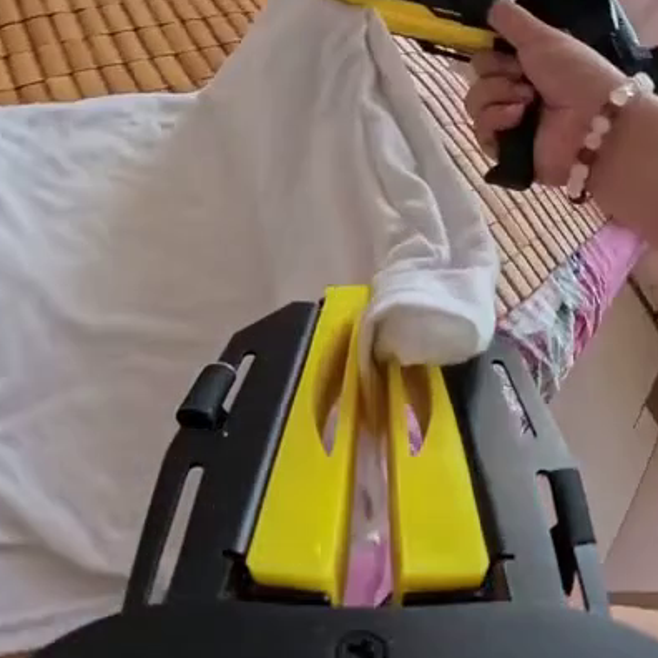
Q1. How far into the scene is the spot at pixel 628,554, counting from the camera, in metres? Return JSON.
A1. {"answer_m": 0.947}

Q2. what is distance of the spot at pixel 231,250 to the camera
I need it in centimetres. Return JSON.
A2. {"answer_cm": 29.1}

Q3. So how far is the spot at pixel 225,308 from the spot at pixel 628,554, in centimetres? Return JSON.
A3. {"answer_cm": 119.3}

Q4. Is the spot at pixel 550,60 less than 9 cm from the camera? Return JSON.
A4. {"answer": false}

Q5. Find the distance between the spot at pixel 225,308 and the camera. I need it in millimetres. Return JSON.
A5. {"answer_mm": 277}

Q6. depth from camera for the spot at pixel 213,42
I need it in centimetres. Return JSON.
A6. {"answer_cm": 35.7}

